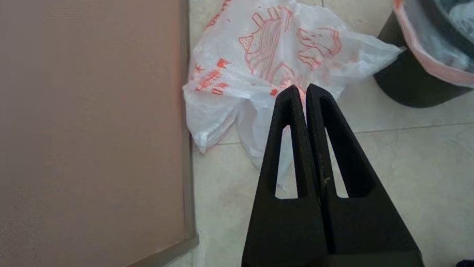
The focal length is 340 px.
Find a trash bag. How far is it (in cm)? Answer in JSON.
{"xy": [276, 43], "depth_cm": 67.1}
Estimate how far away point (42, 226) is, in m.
0.274
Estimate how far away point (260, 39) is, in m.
0.677
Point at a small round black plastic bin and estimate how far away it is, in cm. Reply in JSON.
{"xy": [410, 85], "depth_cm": 61.2}
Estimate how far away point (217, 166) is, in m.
0.667
